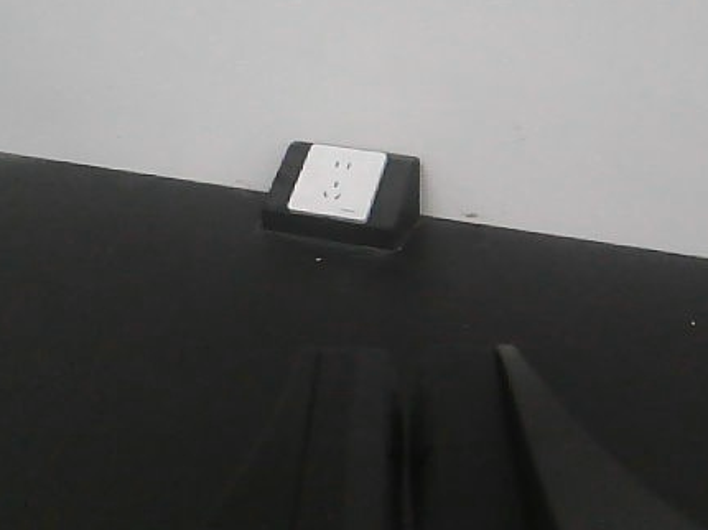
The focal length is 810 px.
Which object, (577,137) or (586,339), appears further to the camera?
(577,137)

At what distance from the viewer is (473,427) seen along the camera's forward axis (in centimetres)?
9.3

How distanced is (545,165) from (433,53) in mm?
154

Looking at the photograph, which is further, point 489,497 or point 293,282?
point 293,282

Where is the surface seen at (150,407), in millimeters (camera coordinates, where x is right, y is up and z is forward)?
(-139, -97, 583)

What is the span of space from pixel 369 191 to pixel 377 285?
118mm

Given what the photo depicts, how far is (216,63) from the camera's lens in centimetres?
84.8

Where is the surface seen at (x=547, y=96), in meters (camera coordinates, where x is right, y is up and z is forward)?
(0.182, 0.159, 0.746)

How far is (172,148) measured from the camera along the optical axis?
918mm

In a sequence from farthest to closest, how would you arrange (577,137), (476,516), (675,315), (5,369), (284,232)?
(284,232), (577,137), (675,315), (5,369), (476,516)

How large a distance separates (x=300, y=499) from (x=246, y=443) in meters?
0.475

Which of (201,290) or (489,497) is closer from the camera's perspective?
(489,497)

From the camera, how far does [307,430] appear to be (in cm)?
10.0

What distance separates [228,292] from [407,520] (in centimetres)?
63.6

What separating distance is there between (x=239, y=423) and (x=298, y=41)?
409mm

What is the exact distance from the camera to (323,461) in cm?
9.3

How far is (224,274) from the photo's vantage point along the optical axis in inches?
29.25

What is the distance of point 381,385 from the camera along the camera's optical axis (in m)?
0.108

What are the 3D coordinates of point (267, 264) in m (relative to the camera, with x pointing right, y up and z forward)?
(-0.079, 0.001, 0.757)

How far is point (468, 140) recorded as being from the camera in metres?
0.794

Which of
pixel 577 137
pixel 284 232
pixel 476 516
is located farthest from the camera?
pixel 284 232

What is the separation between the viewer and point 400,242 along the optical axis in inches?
31.31

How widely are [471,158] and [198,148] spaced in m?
0.309
